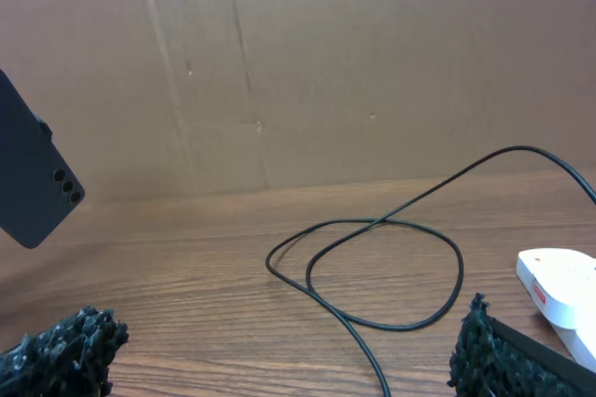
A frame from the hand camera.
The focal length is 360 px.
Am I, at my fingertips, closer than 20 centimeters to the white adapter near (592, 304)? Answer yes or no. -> no
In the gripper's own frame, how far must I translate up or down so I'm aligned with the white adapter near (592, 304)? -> down 10.5 centimeters
